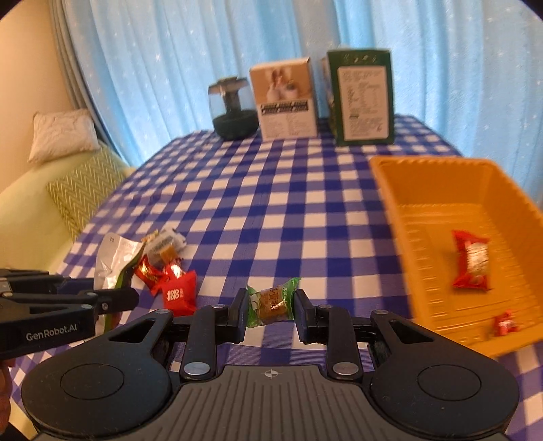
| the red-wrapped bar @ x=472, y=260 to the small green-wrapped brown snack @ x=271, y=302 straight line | 21.1 centimetres |
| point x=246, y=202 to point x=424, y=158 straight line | 27.5 centimetres |
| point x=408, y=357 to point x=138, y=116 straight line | 143.8 centimetres |
